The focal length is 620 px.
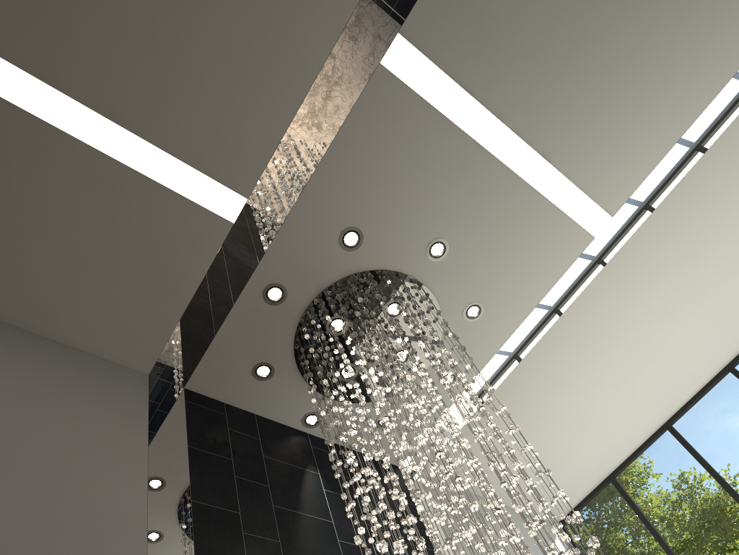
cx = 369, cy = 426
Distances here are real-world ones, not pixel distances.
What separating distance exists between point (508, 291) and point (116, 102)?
10.6 feet

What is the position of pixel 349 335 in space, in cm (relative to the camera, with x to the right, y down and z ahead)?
(-15, -67, 457)

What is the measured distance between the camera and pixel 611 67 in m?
4.35

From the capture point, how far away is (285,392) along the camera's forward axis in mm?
5404

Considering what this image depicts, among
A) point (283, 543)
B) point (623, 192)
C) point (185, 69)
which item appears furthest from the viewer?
point (623, 192)

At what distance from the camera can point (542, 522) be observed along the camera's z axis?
3.18 metres

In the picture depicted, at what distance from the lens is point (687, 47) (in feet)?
14.4

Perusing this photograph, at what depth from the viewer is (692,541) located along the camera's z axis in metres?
6.41

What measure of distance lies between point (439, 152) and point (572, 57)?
1069mm

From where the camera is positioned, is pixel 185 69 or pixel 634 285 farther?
pixel 634 285

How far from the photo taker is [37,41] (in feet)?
11.3

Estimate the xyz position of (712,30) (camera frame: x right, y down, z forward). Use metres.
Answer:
(2.41, -2.78, 4.37)

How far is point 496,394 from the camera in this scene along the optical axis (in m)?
6.08

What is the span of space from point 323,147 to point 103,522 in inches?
110

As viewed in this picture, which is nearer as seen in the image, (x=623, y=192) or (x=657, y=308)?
(x=623, y=192)

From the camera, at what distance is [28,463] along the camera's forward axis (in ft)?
11.8

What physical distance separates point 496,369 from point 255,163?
2877 mm

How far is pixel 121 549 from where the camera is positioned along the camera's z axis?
3.52 m

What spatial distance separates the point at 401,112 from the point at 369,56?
404mm

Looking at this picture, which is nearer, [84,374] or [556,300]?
[84,374]

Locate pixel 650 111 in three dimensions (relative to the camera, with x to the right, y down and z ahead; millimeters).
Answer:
(2091, -2344, 4629)

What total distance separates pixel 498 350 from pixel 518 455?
4.94 ft

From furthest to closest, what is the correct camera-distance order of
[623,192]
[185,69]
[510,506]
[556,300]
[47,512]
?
[510,506], [556,300], [623,192], [185,69], [47,512]
